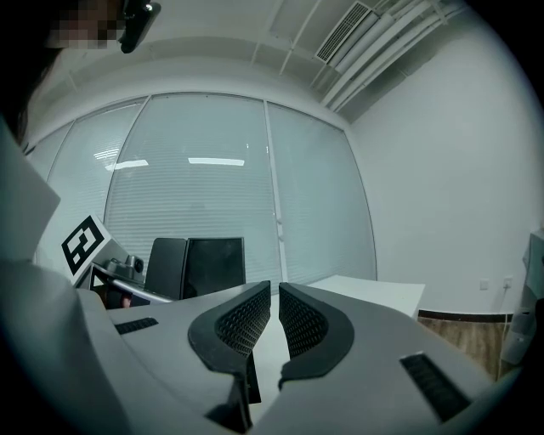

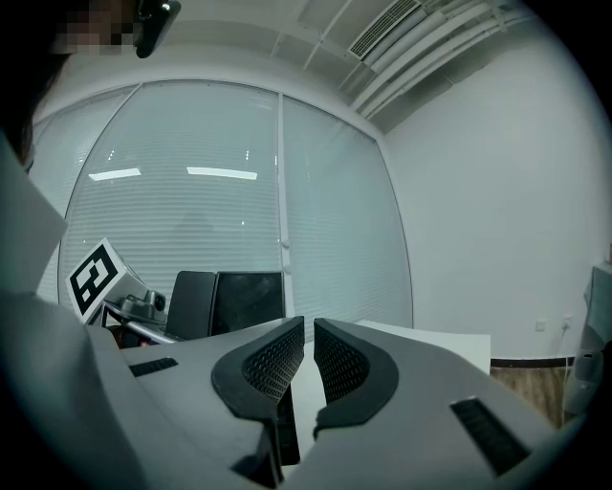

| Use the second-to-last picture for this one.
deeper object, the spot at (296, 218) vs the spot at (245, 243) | the spot at (296, 218) |
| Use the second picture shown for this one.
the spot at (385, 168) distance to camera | 1213 millimetres |
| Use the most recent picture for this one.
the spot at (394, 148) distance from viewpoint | 1284 millimetres |
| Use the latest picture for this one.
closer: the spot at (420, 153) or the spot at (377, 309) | the spot at (377, 309) |
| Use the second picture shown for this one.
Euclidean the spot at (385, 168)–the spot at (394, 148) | 401 millimetres |
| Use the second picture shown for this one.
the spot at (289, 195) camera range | 667 millimetres |
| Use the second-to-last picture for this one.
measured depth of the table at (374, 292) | 474 millimetres |
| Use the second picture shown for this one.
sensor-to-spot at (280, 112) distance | 745 millimetres |
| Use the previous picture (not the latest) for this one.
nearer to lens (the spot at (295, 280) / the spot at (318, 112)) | the spot at (295, 280) |
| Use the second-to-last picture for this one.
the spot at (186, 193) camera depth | 644 millimetres |
